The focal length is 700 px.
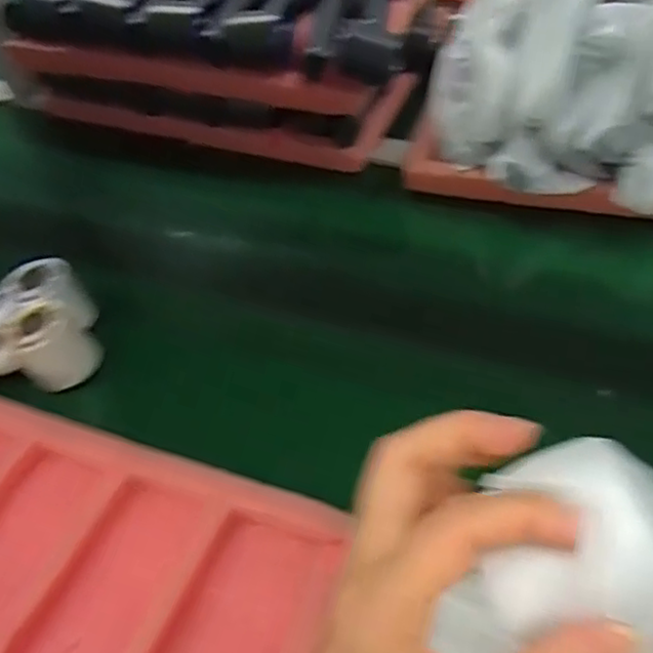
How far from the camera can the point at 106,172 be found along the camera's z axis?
902 millimetres

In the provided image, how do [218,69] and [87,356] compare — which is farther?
[218,69]

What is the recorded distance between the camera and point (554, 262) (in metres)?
0.781

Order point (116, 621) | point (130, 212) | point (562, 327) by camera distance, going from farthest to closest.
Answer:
point (130, 212)
point (562, 327)
point (116, 621)

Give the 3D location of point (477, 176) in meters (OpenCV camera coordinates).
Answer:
(0.147, -0.146, 0.666)

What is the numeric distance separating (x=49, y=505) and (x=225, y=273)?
52.6 cm

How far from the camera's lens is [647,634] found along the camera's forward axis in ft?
0.698

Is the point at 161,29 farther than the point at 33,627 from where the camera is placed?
Yes

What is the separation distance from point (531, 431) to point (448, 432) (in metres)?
0.029

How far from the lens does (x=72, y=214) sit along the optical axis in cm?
89.9

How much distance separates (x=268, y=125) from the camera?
2.554 feet

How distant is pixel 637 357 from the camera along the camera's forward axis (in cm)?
80.5

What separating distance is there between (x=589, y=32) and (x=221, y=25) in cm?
37.0

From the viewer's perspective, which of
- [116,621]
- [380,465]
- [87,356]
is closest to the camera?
[380,465]

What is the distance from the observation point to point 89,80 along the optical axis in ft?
2.740

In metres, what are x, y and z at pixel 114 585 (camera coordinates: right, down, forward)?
(-0.133, 0.163, 0.451)

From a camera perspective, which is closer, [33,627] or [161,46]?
[33,627]

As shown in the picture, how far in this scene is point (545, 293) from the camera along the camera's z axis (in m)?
0.817

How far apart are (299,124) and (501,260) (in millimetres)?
279

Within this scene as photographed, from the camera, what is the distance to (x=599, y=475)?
0.214 meters

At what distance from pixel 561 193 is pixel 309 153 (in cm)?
27.5

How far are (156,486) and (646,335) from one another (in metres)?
0.582

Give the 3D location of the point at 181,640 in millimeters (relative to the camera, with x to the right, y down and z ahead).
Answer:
(-86, 187, 425)
